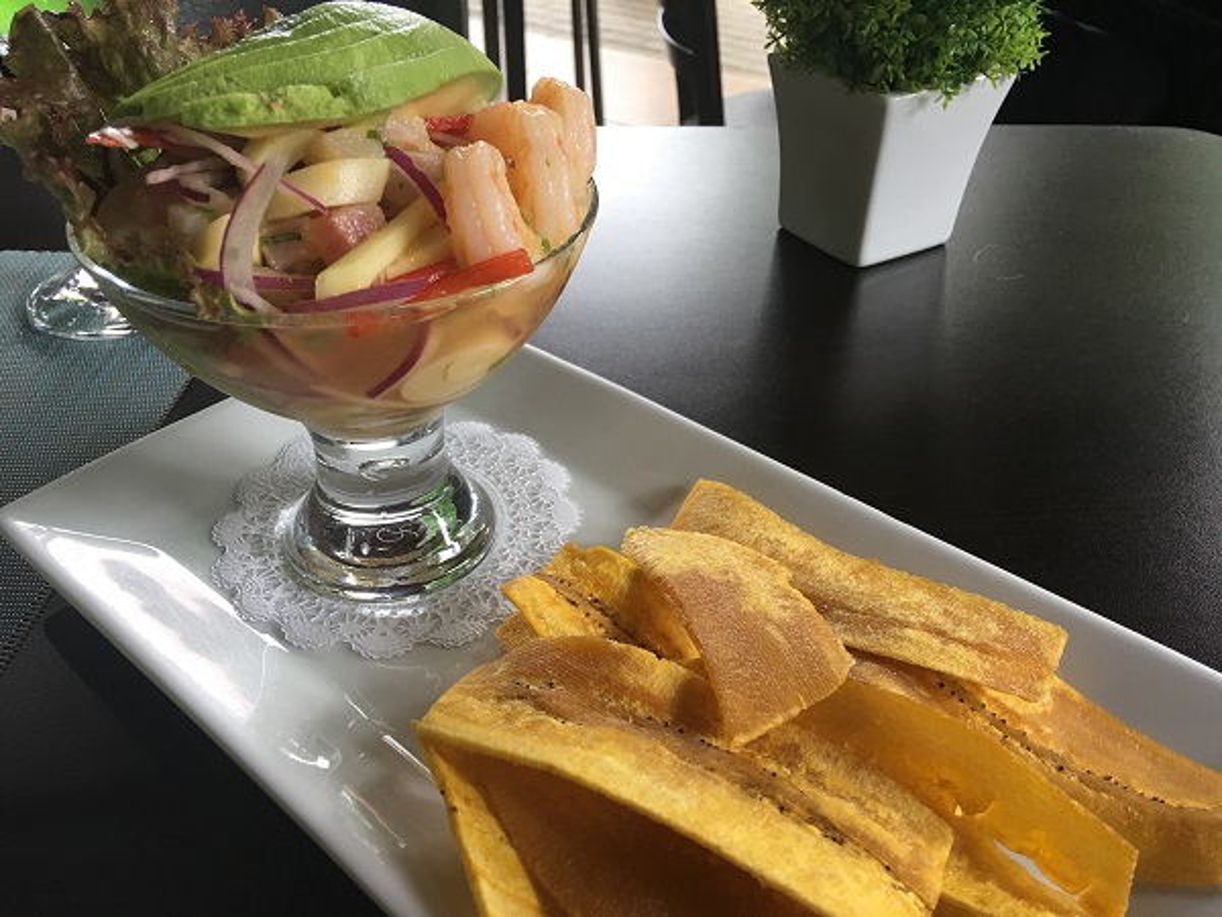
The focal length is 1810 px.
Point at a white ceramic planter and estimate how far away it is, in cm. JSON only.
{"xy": [874, 164], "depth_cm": 70.7}
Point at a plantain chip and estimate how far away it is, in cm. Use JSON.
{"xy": [889, 600], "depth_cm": 47.9}
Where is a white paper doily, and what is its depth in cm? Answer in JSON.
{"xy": [420, 618], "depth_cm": 52.6}
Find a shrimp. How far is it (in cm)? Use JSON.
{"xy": [534, 166], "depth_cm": 47.4}
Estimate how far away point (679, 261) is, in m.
0.761
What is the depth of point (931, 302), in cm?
72.6
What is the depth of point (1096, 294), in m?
0.731
